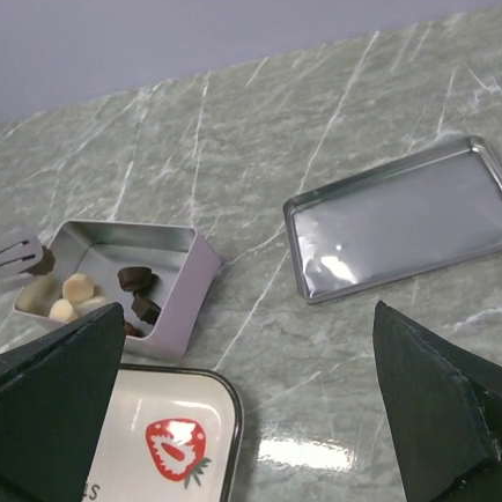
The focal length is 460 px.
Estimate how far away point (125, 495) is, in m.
0.354
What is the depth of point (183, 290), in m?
0.401
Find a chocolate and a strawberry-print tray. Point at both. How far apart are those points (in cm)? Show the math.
Chocolate: pixel (135, 279), depth ≈ 45.4 cm
Strawberry-print tray: pixel (162, 472), depth ≈ 35.3 cm
Gap across the image ≈ 15.4 cm
Depth gap = 45.4 - 35.3 = 10.1 cm
Total distance = √(gap across the image² + depth gap²) = √(15.4² + 10.1²) = 18.4 cm
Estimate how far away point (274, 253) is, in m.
0.434
